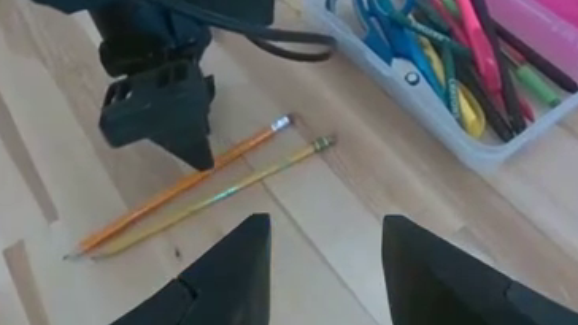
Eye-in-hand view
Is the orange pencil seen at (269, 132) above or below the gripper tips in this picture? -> above
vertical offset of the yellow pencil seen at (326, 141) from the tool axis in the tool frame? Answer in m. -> 0.077 meters down
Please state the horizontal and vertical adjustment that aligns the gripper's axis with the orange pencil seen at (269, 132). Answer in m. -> 0.018 meters left and 0.072 meters down
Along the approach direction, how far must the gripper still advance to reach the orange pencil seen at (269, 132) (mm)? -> 275 millimeters
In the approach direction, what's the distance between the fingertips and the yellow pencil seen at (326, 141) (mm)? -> 266 millimeters
